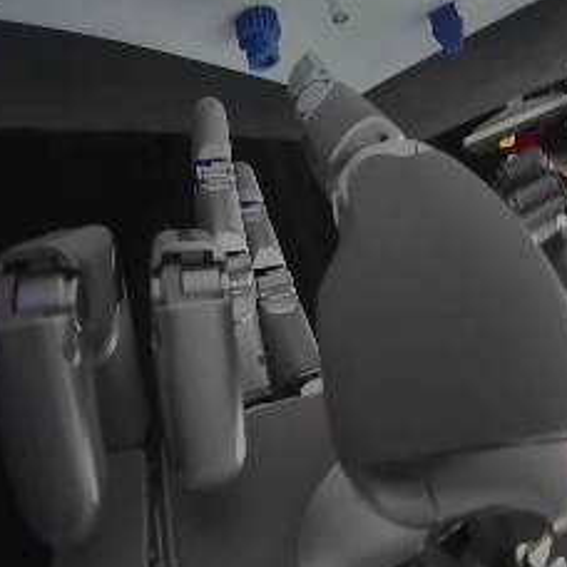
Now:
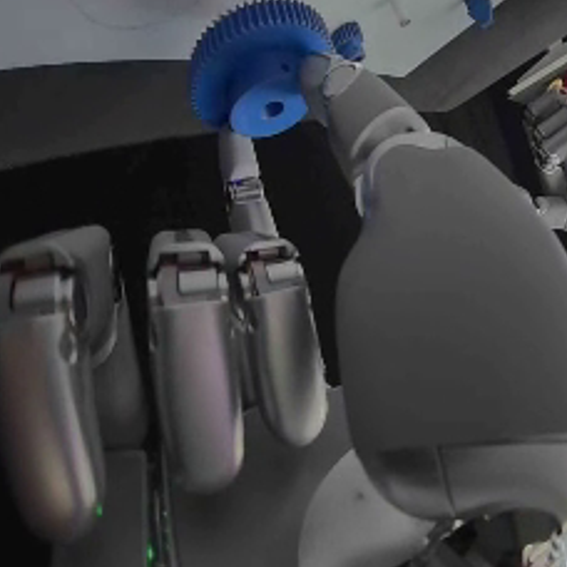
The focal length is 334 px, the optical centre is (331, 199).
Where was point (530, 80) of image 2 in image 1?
[482, 134]
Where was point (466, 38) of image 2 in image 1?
[425, 68]
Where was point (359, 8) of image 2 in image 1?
out of view
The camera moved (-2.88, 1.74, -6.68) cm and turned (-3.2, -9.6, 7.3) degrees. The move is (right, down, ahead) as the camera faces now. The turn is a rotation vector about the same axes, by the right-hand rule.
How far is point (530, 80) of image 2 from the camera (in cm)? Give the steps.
Match in image 1: (482, 134)
Lens distortion: too large to triangulate
Estimated depth: about 156.0 cm
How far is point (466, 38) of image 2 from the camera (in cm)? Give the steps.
Match in image 1: (425, 68)
Lens distortion: too large to triangulate
Estimated depth: about 35.5 cm
